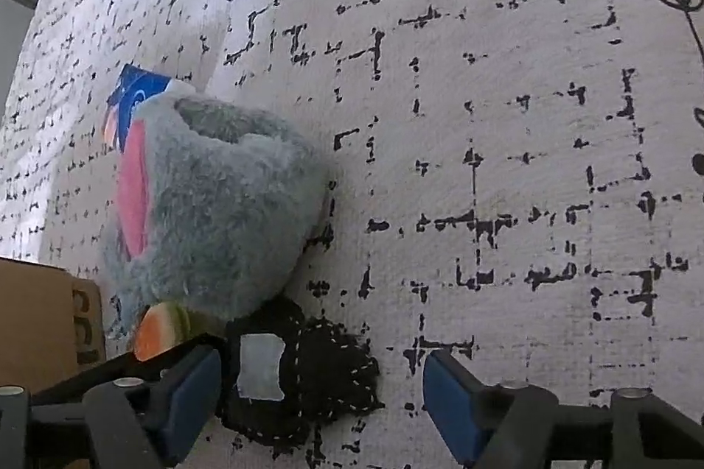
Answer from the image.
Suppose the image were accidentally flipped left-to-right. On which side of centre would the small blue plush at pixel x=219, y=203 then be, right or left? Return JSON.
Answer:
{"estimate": "right"}
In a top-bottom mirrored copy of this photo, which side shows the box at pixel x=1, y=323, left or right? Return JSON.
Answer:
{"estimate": "left"}
